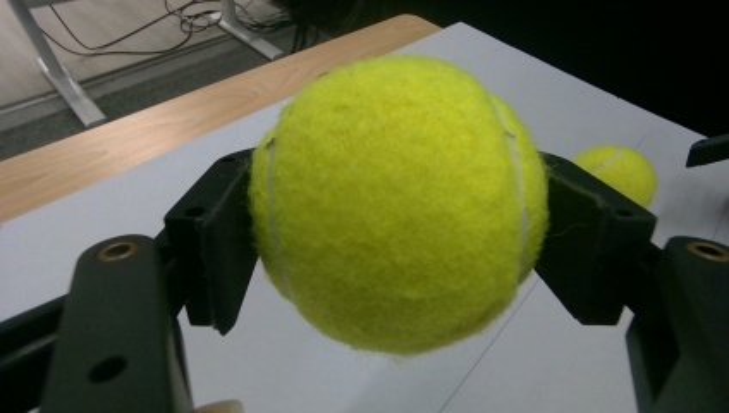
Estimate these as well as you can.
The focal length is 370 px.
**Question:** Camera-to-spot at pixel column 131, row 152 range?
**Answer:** 35.6 cm

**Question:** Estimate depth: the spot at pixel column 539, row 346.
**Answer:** 24.9 cm

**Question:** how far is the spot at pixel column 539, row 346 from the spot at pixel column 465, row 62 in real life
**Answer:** 38.2 cm

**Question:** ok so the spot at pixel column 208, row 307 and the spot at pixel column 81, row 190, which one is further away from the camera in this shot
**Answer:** the spot at pixel column 81, row 190

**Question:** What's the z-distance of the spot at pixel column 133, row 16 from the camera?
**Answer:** 190.3 cm

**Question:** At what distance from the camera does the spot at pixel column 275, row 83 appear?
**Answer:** 45.7 cm

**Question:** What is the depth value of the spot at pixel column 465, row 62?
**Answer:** 50.0 cm

